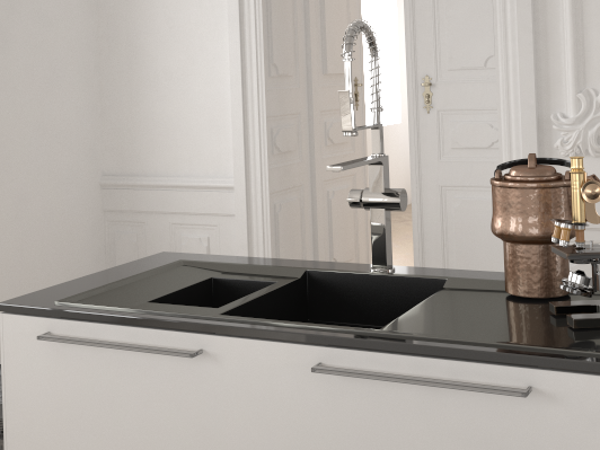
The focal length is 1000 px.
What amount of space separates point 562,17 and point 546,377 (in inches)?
120

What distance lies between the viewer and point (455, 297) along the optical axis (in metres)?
2.10

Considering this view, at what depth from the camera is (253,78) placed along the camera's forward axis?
5.08 metres

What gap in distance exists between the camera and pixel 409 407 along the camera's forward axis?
5.76ft

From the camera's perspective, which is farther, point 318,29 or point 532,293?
point 318,29

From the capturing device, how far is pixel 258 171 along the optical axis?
515cm

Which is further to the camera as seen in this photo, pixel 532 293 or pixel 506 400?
pixel 532 293

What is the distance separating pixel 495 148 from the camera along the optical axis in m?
5.17

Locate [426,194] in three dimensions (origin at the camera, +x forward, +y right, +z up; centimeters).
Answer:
(538, 67, 17)

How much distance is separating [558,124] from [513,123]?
20cm

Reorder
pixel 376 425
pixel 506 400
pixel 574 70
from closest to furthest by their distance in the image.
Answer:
pixel 506 400 < pixel 376 425 < pixel 574 70

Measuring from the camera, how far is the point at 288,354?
184 centimetres

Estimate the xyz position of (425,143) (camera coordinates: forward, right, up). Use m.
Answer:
(5.34, 0.67, 0.43)

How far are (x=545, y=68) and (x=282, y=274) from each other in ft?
8.19

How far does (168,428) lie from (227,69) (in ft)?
11.1

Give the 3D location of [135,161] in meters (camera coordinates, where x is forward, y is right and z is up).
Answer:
(5.50, -0.91, 0.35)

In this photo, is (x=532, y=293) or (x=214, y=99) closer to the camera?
(x=532, y=293)

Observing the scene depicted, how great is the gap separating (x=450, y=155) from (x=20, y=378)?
3.51 metres

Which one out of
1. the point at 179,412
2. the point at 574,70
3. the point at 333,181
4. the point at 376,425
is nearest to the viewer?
the point at 376,425

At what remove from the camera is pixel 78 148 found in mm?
5390

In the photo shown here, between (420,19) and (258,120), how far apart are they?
1.02 metres

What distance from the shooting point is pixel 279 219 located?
210 inches

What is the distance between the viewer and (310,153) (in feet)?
18.6
